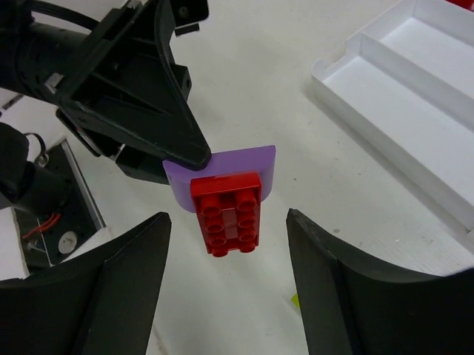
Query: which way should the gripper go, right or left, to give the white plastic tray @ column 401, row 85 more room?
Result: Left
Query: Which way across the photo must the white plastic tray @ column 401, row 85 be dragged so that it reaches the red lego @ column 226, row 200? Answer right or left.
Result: Left
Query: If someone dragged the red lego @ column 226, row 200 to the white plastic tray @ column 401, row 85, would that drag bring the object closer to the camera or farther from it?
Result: Farther
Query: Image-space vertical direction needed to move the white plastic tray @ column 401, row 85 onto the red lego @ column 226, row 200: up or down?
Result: Down
